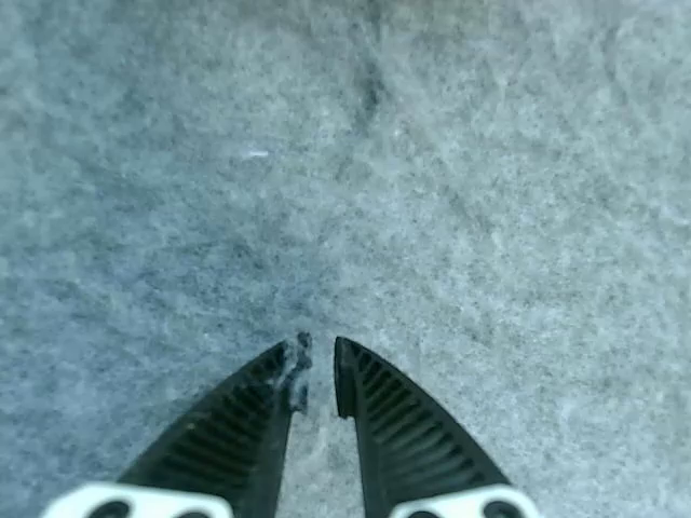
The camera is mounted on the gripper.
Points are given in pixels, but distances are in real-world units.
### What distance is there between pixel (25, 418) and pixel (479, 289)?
120 millimeters

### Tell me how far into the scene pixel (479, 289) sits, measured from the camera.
139 millimeters

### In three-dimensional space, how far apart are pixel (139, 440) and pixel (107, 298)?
36 millimeters

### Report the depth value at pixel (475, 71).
143 millimeters

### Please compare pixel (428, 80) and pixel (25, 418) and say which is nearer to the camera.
Pixel (25, 418)

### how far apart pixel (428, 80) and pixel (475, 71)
15 millimeters

